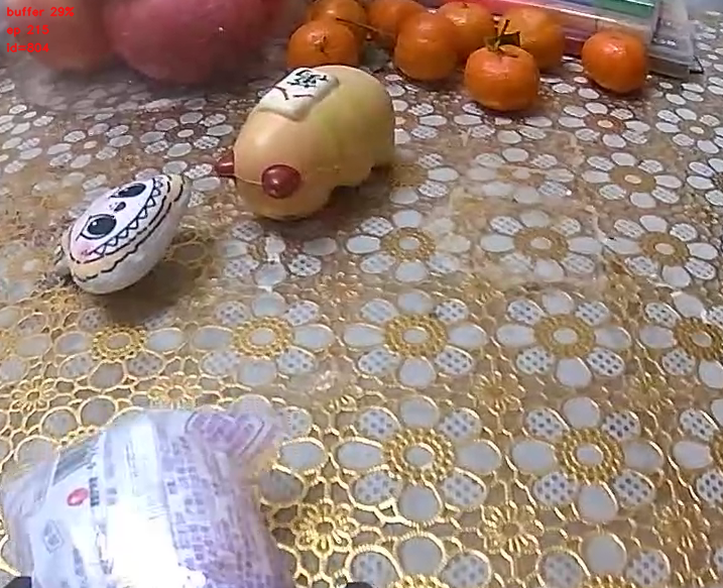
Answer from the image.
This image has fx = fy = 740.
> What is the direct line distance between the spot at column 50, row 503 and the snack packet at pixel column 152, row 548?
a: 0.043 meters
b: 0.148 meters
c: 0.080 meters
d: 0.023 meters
d
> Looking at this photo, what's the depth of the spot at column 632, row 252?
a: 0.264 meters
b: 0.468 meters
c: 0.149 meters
a
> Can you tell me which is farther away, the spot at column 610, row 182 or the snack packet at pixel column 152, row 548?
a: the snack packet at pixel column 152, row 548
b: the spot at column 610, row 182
b
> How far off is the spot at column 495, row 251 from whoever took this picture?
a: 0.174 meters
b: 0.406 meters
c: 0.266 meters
c
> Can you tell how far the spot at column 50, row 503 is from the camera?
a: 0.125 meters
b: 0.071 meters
a
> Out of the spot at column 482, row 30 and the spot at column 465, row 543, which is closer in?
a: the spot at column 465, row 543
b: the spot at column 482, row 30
a
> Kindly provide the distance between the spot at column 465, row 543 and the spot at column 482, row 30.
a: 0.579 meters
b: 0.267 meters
b
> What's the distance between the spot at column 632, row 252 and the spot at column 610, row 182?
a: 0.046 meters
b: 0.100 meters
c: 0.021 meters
a
